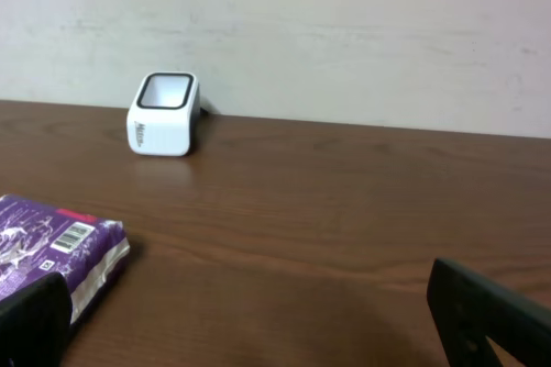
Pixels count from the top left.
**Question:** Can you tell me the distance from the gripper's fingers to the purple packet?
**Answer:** 0.236 metres.

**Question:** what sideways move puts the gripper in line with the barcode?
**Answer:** Left: 0.131 metres.

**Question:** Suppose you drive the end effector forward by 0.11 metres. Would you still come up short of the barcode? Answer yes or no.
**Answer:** Yes.

